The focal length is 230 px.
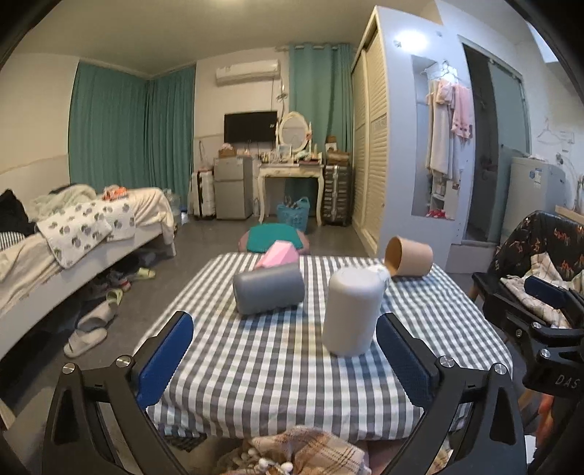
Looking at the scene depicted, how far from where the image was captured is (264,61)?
2.199m

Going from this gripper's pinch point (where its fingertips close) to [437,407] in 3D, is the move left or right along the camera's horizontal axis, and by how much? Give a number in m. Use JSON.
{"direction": "right", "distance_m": 0.046}

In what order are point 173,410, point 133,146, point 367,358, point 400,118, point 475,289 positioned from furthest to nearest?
point 133,146 → point 400,118 → point 475,289 → point 367,358 → point 173,410

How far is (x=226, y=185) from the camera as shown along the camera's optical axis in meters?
2.650

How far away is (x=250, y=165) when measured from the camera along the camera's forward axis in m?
2.744

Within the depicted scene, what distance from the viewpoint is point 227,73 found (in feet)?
7.543

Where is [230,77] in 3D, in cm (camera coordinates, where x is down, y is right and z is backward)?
(-237.7, -73.2, -235.7)

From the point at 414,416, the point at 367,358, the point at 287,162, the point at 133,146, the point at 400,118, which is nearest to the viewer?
the point at 414,416

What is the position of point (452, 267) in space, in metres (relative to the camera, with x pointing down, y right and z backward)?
(0.134, 1.358, -1.444)

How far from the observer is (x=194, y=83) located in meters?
2.530

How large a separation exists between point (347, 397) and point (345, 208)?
8.118 ft

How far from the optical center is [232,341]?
0.289 metres

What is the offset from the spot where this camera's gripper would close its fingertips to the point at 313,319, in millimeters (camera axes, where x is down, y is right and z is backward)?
(71, 45, -201)

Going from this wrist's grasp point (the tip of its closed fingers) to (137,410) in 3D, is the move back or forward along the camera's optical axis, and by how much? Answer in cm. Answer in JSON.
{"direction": "back", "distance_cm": 8.8}

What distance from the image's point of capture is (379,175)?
1573mm

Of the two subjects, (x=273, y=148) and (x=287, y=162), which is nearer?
(x=287, y=162)

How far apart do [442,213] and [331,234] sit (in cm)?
120.4

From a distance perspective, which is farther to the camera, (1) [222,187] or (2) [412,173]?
(1) [222,187]

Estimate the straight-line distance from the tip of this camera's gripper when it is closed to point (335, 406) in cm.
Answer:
15.1

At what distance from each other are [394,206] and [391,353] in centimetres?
146.2

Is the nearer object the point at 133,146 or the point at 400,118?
the point at 400,118

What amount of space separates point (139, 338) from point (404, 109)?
2.003m

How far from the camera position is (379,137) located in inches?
60.83

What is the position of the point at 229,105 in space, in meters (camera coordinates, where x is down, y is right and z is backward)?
(-2.022, -0.757, -2.599)

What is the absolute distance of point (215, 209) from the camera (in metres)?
2.793

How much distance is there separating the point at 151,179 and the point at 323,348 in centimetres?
394.2

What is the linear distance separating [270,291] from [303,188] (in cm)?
255.8
